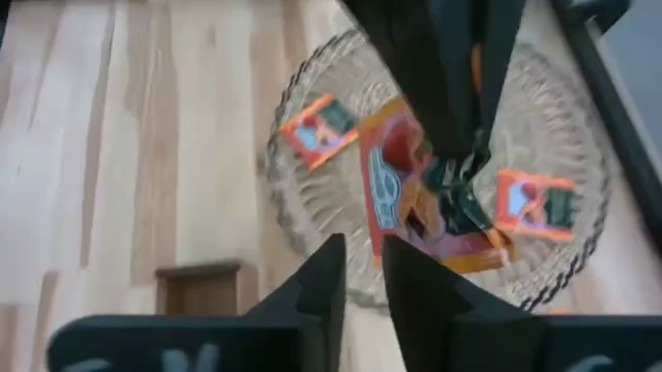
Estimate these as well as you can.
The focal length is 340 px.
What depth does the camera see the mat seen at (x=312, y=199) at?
0.357 metres.

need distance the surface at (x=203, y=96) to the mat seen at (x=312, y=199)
0.188 metres.

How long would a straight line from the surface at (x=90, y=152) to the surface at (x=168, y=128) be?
0.090 metres.

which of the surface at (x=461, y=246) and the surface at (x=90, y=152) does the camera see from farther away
The surface at (x=90, y=152).

